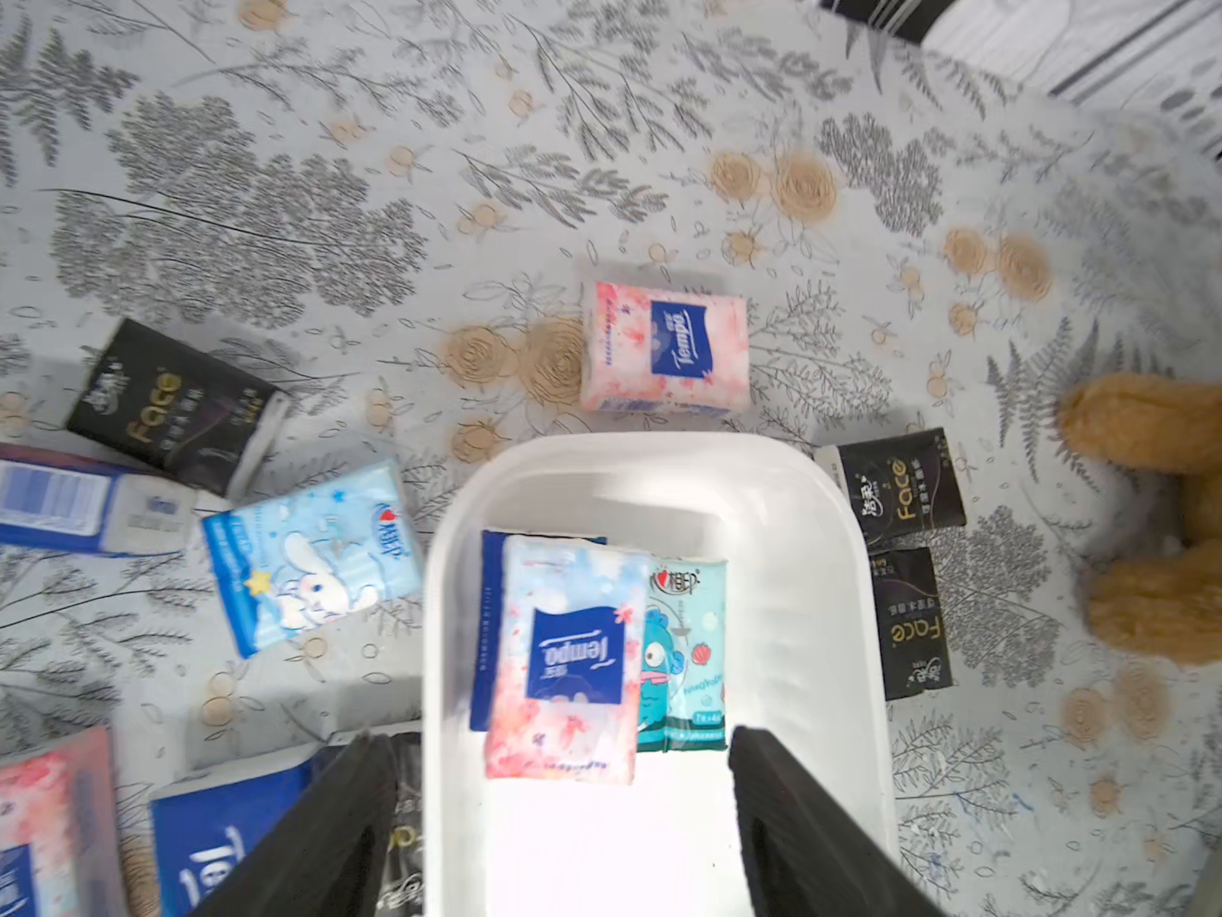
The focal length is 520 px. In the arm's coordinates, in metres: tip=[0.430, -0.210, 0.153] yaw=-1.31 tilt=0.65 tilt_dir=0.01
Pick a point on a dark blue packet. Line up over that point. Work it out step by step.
Dark blue packet: pixel (488, 628)
Where the gripper would land: (508, 663)
Gap right in the picture ≈ -0.006 m
Gap up in the picture ≈ 0.009 m
Picture right, in the arm's axes = (cos(yaw), sin(yaw)) = (cos(-1.31), sin(-1.31)) = (0.258, -0.966)
Picture up, in the arm's axes = (-sin(yaw), cos(yaw)) = (0.966, 0.258)
Move = gap right × picture right + gap up × picture up = -0.006 × (0.258, -0.966) + 0.009 × (0.966, 0.258) = (0.007, 0.008) m
New position = tip + move = (0.430, -0.210) + (0.007, 0.008) = (0.437, -0.202) m
Length of the move = √(0.007² + 0.008²) = 0.011 m
Lined up before moving (within 0.02 m)? 0.011 < 0.02, so yes
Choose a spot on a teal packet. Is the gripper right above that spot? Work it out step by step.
Teal packet: pixel (683, 651)
Where the gripper would land: (508, 663)
Gap right in the picture ≈ 0.075 m
Gap up in the picture ≈ -0.003 m
Picture right, in the arm's axes = (cos(yaw), sin(yaw)) = (cos(-1.31), sin(-1.31)) = (0.258, -0.966)
Picture up, in the arm's axes = (-sin(yaw), cos(yaw)) = (0.966, 0.258)
Move = gap right × picture right + gap up × picture up = 0.075 × (0.258, -0.966) + (-0.003) × (0.966, 0.258) = (0.016, -0.073) m
New position = tip + move = (0.430, -0.210) + (0.016, -0.073) = (0.446, -0.283) m
Length of the move = √(0.016² + (-0.073)²) = 0.075 m
Lined up (within 0.02 m)? 0.075 ≥ 0.02, so no
